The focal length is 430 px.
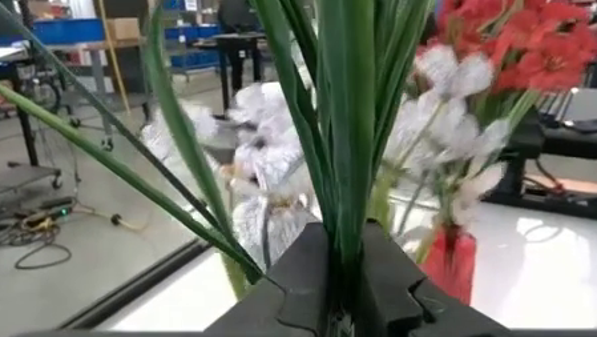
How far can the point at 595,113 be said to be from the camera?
1.068 metres

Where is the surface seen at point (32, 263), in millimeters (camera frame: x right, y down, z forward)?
(-1492, 530, 2377)

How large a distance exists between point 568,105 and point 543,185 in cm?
45.9

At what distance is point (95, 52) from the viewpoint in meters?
4.189

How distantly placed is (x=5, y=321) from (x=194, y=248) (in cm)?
181.4

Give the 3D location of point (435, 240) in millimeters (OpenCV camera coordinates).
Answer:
(132, 69, 417)

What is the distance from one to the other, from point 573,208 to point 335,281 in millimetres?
790

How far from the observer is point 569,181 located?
83.6cm

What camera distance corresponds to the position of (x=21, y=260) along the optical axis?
2.397 m

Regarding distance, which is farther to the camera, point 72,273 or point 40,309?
point 72,273

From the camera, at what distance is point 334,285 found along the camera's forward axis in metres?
0.090

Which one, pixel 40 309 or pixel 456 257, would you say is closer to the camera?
pixel 456 257

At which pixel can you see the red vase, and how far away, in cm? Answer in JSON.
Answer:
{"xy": [452, 261], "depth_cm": 41.4}

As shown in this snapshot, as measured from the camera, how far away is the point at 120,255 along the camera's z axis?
2.428 m

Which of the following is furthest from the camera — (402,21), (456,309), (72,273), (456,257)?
(72,273)

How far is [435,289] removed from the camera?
0.233 ft

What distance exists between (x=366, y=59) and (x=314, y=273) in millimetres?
40

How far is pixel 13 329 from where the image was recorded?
184.9 cm
